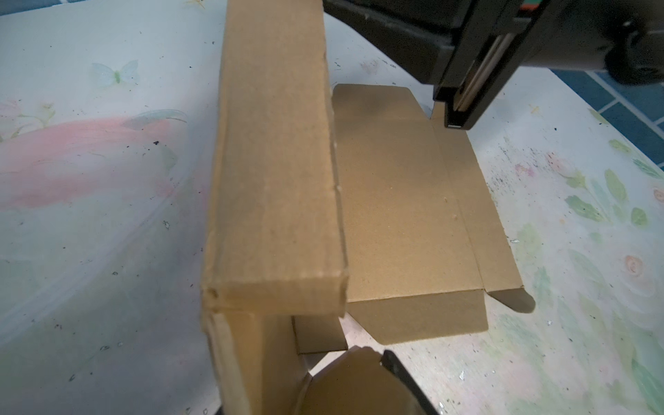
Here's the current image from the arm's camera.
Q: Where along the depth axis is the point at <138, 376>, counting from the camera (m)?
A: 0.16
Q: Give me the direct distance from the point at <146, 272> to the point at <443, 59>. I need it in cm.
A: 23
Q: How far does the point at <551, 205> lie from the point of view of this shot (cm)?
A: 29
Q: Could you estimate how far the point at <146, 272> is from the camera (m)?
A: 0.18
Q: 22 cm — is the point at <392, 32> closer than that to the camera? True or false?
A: true
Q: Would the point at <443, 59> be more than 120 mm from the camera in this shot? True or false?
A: false
